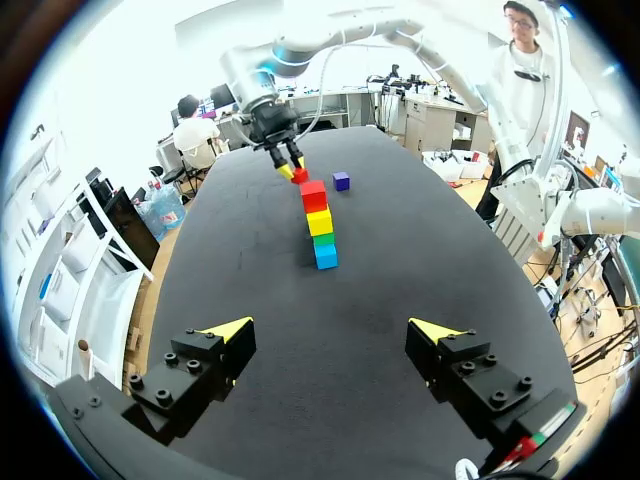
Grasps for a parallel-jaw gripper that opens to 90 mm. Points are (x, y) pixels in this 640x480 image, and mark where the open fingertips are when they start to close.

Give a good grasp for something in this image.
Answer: [[330, 186], [351, 182]]

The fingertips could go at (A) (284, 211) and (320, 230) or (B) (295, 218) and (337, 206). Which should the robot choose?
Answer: B

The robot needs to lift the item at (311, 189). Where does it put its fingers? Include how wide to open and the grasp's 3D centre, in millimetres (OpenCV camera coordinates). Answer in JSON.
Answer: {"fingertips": [[297, 216], [335, 207]], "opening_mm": 52, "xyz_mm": [-17, -43, 279]}

